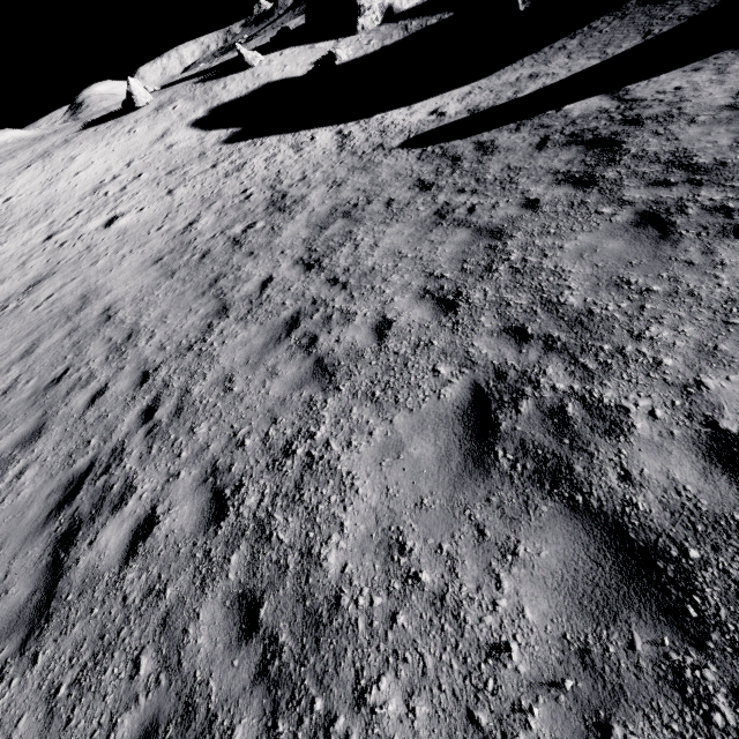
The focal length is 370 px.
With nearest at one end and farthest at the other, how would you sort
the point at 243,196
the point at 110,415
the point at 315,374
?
the point at 315,374 → the point at 110,415 → the point at 243,196

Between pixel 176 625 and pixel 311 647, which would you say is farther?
pixel 176 625

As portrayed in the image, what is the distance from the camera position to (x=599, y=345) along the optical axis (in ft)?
13.1

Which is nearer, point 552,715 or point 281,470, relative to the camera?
point 552,715

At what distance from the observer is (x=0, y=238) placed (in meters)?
18.3

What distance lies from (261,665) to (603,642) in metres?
2.47

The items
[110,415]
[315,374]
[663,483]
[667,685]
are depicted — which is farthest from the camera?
[110,415]

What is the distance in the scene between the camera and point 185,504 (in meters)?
4.46

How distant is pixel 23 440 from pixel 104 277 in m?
7.38

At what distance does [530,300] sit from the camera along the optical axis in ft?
16.3

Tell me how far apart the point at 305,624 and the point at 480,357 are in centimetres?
330

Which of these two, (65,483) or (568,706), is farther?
(65,483)

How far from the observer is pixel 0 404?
8.19m

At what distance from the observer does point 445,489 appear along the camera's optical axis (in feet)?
11.3

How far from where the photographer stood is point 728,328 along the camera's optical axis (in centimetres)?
359

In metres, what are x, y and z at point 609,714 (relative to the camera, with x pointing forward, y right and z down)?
(2.10, 1.36, 1.96)

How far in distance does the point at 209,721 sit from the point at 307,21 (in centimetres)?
4489

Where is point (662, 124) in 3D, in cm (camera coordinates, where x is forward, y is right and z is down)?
(780, 618, -518)

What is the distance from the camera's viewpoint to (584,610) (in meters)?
2.47

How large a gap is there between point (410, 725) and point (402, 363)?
3.52 m

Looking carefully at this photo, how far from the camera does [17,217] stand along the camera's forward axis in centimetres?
1970

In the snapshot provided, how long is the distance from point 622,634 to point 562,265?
449cm

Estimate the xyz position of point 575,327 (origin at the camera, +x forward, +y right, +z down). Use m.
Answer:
(4.33, 2.41, -0.49)
